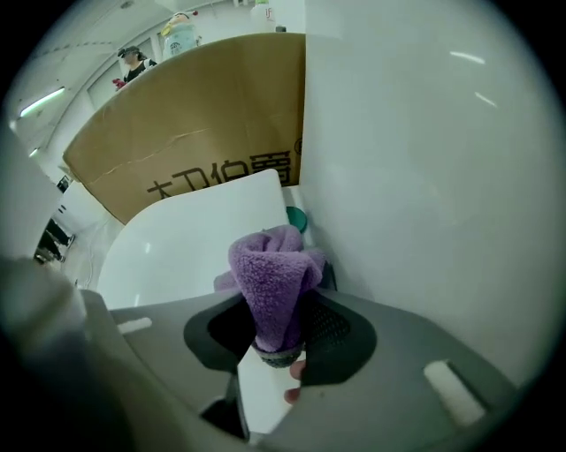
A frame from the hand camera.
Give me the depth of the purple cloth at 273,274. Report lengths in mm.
79 millimeters
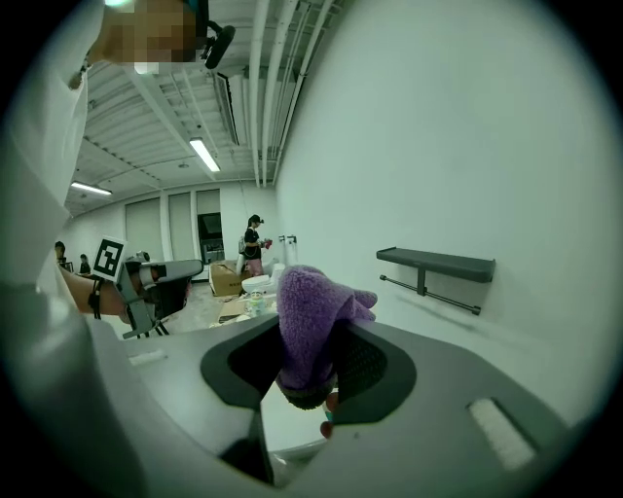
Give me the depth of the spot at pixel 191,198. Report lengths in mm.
3294 millimeters
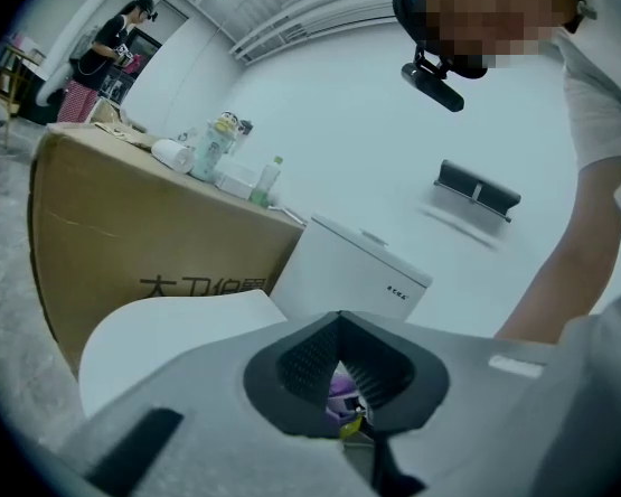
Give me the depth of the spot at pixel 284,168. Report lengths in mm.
963 millimeters
